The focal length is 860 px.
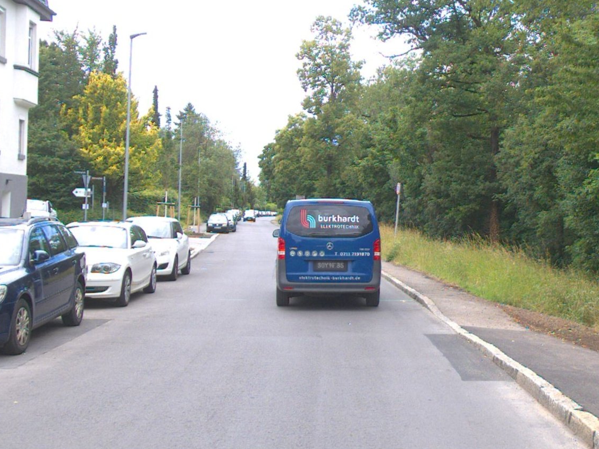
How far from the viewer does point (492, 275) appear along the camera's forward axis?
20.0m

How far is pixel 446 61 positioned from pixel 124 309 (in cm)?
3317

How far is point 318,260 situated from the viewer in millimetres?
14331

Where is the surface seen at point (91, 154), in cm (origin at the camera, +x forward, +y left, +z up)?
(5153, 1207, 388)

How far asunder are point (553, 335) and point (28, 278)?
23.4ft

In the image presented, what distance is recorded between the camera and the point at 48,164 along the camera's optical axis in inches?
2011

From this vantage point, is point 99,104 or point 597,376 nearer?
point 597,376

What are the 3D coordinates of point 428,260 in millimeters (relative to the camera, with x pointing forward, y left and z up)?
(26028, -3932, -1045)

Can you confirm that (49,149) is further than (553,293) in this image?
Yes

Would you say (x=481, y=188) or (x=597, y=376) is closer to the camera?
(x=597, y=376)

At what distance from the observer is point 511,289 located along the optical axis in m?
18.1

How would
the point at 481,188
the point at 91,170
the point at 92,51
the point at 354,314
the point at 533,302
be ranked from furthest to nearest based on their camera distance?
1. the point at 92,51
2. the point at 91,170
3. the point at 481,188
4. the point at 533,302
5. the point at 354,314

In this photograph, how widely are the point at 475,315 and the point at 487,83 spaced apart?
3011 cm

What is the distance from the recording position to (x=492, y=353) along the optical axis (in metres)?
9.94

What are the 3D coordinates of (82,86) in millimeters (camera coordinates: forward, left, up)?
(57280, 13986, 8534)

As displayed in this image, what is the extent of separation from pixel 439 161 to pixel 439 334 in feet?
127

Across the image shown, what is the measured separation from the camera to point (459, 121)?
49.2 meters

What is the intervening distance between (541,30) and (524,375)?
11338mm

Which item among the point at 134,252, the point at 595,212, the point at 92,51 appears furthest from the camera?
the point at 92,51

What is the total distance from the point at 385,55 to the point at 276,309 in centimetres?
3617

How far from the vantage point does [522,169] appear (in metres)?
34.4

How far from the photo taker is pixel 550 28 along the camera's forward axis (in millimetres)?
19051

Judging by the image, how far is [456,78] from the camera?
148 ft
